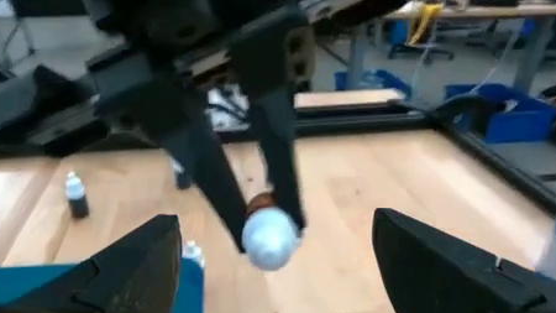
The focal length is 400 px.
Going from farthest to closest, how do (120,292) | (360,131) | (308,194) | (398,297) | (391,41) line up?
1. (391,41)
2. (360,131)
3. (308,194)
4. (398,297)
5. (120,292)

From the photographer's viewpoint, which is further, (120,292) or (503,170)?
(503,170)

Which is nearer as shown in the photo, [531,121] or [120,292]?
[120,292]

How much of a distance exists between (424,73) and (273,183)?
3301 millimetres

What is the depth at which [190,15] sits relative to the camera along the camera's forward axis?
13.9 cm

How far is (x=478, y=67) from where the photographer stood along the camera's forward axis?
3.337 meters

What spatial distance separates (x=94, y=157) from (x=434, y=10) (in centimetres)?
193.4

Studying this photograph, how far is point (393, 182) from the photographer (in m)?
0.484

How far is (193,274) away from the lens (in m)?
0.257

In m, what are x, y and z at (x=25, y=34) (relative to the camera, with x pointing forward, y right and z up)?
(3.168, -2.136, 1.035)

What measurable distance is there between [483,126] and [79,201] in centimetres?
56.8

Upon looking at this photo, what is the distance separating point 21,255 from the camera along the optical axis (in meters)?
0.352

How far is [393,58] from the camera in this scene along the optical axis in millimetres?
3401

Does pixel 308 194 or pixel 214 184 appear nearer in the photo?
pixel 214 184

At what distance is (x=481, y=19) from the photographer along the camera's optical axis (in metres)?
2.122

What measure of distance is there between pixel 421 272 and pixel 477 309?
0.016 meters

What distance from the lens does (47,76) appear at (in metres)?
0.143

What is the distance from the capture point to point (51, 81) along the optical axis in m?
0.144

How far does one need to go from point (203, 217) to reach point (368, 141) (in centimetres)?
27.7

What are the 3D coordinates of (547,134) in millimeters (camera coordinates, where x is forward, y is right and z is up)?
(2483, 1568, 130)

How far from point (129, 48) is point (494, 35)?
4185mm

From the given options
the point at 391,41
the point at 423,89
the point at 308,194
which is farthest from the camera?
the point at 391,41

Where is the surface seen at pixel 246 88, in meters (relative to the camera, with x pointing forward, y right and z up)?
(0.143, -0.012, 0.024)
